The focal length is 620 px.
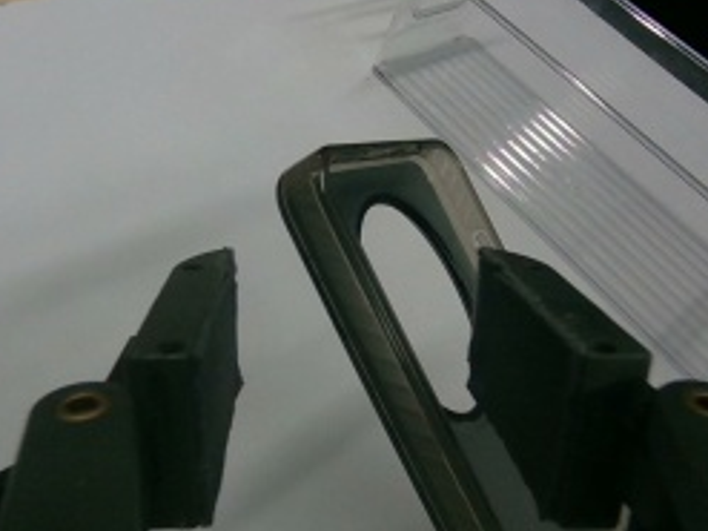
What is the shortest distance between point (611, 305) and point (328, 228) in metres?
0.230

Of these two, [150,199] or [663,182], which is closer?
[150,199]

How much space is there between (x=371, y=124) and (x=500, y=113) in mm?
75

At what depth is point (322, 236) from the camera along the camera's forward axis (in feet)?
0.398

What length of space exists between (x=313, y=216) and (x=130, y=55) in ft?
0.770

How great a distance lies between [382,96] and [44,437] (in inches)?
12.41

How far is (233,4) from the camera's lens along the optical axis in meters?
0.356

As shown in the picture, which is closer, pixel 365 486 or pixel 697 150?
pixel 365 486

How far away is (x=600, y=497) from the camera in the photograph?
79 mm

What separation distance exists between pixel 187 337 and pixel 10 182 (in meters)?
0.206

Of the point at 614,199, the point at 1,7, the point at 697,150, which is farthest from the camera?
the point at 697,150

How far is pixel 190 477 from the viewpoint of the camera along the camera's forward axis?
3.00 inches

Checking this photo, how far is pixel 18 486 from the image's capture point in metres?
0.055

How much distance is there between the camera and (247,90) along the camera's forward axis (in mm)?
318

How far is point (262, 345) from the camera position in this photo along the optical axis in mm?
238

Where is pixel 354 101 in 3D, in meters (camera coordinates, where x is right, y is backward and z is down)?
(-0.001, -0.341, -0.090)

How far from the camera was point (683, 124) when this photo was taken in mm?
373

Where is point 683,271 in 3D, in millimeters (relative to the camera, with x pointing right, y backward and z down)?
(168, -331, 3)

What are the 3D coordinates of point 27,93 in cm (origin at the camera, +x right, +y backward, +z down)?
(-14.8, -26.9, -7.8)

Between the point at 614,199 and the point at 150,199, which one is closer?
the point at 150,199

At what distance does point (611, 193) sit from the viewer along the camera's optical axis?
0.340m

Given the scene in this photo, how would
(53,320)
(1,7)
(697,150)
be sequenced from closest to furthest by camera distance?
(53,320) < (1,7) < (697,150)

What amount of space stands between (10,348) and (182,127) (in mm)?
130
